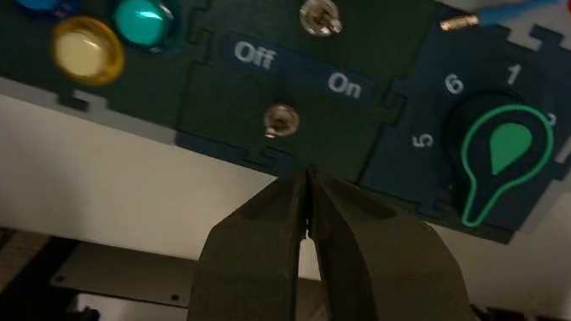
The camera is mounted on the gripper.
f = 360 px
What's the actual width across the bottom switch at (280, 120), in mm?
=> 18 mm
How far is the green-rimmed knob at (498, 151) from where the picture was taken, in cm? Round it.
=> 17 cm
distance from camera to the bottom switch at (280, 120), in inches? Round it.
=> 7 in
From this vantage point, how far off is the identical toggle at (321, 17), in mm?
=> 168 mm
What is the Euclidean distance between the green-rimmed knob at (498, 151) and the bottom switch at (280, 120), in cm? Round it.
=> 10 cm
